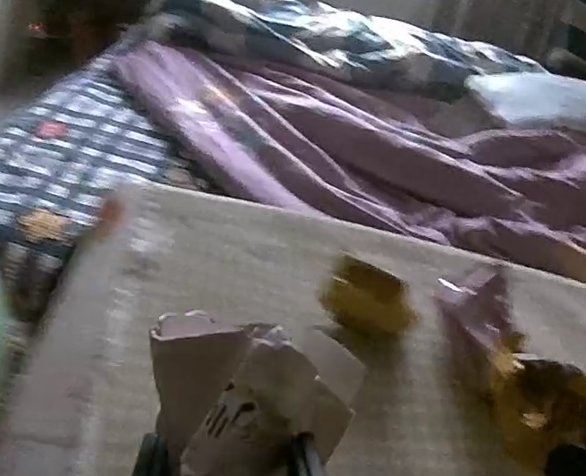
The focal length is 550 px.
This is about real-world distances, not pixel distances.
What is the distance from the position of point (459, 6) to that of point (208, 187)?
2.077 m

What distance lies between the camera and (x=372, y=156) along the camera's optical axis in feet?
3.930

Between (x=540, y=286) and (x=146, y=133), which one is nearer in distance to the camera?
(x=540, y=286)

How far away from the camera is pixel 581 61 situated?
234.0 centimetres

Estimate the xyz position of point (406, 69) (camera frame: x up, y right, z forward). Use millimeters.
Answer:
(504, 341, 1564)

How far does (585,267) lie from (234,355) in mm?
1083

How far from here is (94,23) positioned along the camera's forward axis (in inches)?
101.14

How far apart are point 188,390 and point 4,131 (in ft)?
3.770

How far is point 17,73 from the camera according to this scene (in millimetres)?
2391

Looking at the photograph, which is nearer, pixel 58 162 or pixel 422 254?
pixel 422 254

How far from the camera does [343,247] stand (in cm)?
40.2

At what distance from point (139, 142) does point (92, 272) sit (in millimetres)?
891

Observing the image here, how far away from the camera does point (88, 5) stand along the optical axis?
2.531 m

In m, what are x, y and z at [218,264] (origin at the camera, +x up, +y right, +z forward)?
(-0.017, -0.048, 0.354)

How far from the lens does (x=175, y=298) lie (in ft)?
1.047

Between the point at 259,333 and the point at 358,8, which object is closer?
the point at 259,333

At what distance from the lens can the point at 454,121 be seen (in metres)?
1.496

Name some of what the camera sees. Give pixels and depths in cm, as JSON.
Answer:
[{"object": "crumpled pale wrapper", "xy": [234, 429], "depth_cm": 10.2}]
